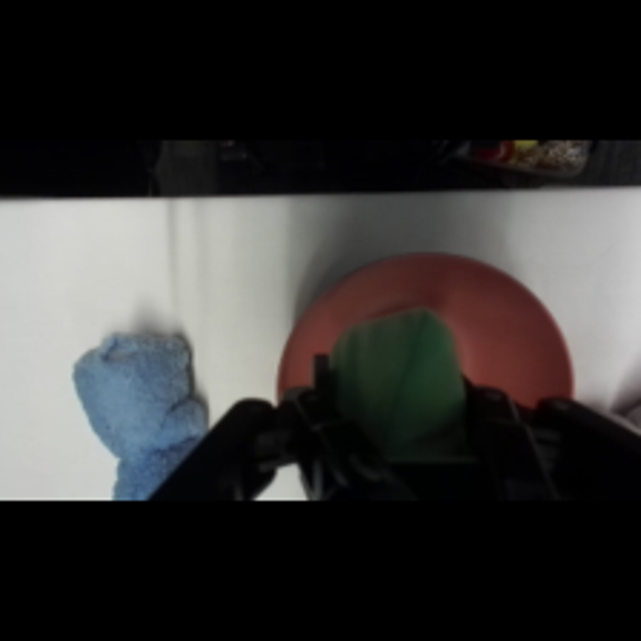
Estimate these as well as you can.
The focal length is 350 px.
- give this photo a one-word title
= gripping
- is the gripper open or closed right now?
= closed around something green
- Measure the point located at column 141, row 407 to the pink bowl located at column 502, row 321, straight line. Measure in centimetres.
= 24.6
- Need depth of the pink bowl located at column 502, row 321 from the camera. Measure in centimetres.
= 22.4
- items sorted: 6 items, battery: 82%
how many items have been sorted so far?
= 6 items
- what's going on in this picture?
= a black gripper is holding a green object over a reddish plate or bowl on a white table, with a crumpled blue cloth off to the left.
